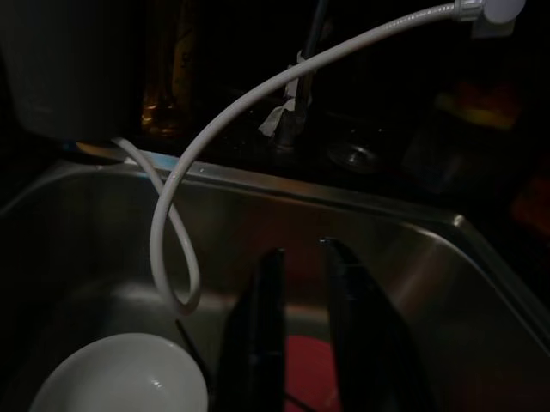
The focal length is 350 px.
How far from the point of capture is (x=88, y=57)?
30.5 cm

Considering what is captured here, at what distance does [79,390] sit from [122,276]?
0.136 meters

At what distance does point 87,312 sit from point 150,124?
23.6 centimetres

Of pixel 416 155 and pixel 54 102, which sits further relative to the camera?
pixel 416 155

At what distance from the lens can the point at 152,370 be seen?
0.362 metres

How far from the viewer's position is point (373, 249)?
1.449 ft

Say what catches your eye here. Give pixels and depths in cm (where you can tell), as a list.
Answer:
- white bowl [130,378]: 35.0 cm
- pink plate [309,369]

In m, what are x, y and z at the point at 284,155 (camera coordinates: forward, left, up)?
(0.448, -0.012, 0.060)

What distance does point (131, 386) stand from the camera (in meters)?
0.346

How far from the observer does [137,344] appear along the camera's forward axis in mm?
371

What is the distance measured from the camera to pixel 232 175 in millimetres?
405

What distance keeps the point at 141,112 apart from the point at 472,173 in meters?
0.423

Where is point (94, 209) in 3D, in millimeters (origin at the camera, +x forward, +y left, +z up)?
(377, 198, -8)

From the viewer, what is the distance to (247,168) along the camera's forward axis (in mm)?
416

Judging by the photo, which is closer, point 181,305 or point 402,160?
point 181,305

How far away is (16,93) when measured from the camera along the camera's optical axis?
0.321 meters

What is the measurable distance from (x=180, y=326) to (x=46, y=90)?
29.5 centimetres
